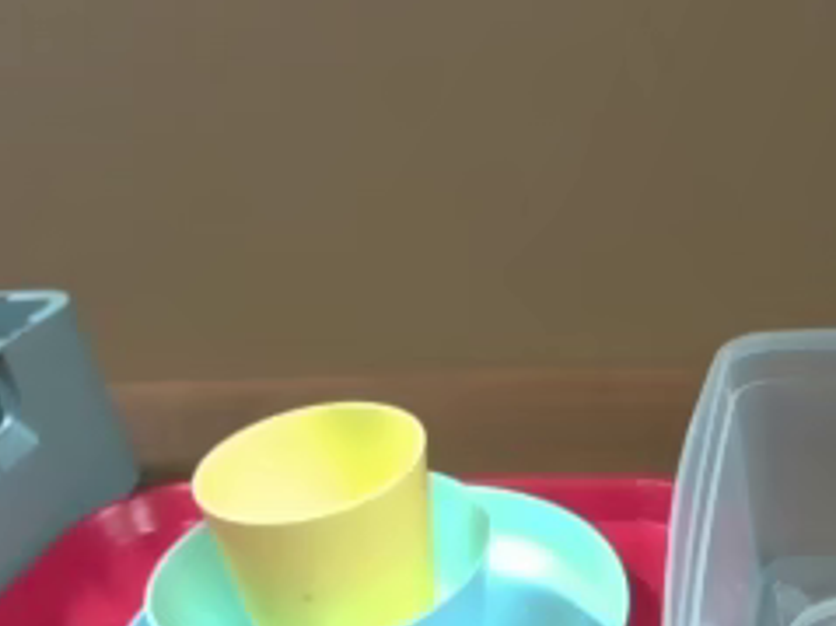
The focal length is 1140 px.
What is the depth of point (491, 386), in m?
0.628
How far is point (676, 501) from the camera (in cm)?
29.6
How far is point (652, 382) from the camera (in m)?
0.604
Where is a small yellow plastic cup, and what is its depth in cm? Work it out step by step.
Location: (337, 564)
Endpoints: (226, 558), (425, 492)
Apparent size = √((425 - 226)² + (558 - 492)²) = 210 px
True size ≈ 6.2 cm
Distance = focal length · true size / apparent size = 1140 · 6.2 / 210 = 33.7 cm
